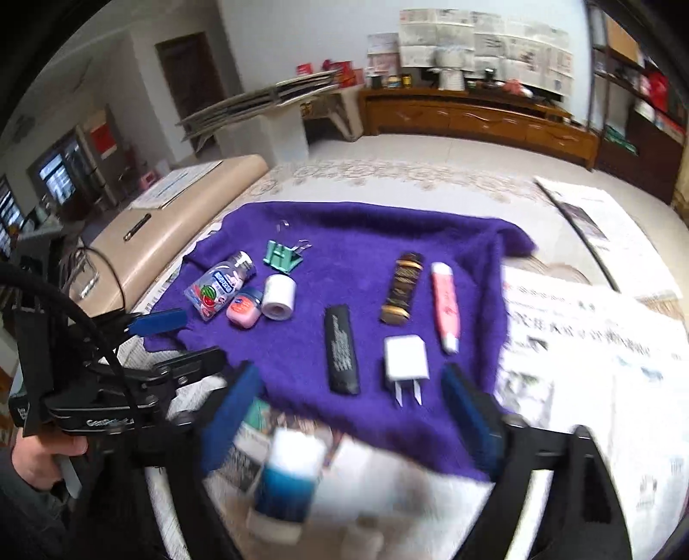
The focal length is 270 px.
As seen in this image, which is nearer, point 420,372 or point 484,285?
point 420,372

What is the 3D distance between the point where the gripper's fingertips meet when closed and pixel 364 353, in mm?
77

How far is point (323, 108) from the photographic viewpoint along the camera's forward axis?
169.5 cm

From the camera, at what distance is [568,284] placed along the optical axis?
0.685 feet

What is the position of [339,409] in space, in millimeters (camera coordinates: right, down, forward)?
(-6, 69, 148)

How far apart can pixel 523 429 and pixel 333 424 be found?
12.6 cm

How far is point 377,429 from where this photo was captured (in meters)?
0.141

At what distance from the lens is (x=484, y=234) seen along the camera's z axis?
0.745ft

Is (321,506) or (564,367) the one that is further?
(564,367)

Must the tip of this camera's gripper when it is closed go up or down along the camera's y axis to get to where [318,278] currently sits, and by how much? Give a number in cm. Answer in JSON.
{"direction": "up", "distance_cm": 5.3}

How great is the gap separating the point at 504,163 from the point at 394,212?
1.511 m

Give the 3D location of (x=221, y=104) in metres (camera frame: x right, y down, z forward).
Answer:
(-0.704, -1.042, 1.056)

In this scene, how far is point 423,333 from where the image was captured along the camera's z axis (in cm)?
20.7

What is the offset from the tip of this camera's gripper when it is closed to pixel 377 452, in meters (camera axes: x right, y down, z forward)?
(0.018, 0.072, 0.028)

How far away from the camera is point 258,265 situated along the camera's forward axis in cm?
30.0

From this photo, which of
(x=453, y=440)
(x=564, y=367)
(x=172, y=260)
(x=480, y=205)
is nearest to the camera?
(x=453, y=440)

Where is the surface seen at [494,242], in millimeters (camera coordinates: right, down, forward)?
(134, -48, 217)

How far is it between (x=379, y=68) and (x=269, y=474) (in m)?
2.475

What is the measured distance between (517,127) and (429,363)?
195.6cm

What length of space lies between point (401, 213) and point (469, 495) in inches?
10.33

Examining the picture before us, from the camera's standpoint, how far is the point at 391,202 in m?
0.351

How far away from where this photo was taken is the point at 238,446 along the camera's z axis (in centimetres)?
17.1

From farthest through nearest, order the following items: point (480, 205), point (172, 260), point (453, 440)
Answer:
point (172, 260) > point (480, 205) > point (453, 440)

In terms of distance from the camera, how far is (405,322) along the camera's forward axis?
0.216 meters

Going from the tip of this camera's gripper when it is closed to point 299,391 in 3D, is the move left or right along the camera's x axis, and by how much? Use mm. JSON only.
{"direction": "left", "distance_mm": 33}

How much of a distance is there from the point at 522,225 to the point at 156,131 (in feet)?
12.961

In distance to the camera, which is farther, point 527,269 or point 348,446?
point 527,269
